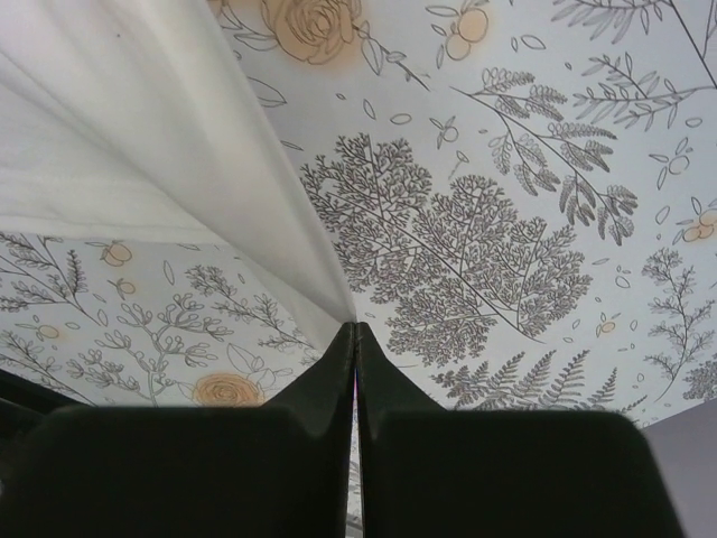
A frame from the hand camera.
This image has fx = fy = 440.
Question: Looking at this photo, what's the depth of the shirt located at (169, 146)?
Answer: 13.2 cm

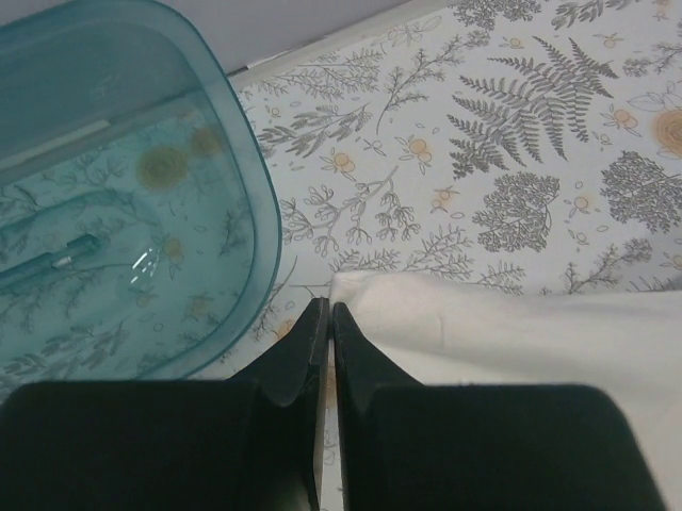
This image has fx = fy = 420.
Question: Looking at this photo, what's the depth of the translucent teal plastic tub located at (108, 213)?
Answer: 30.8 cm

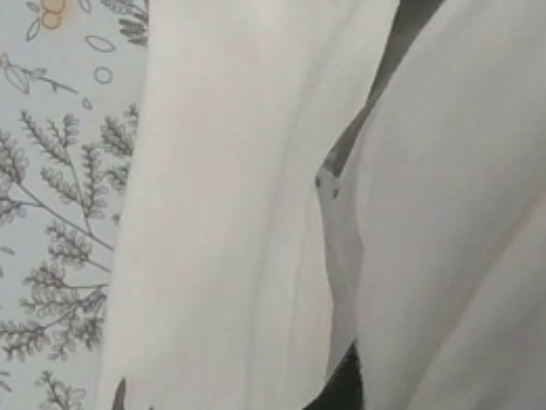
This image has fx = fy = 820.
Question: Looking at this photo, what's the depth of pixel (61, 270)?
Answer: 31.0 cm

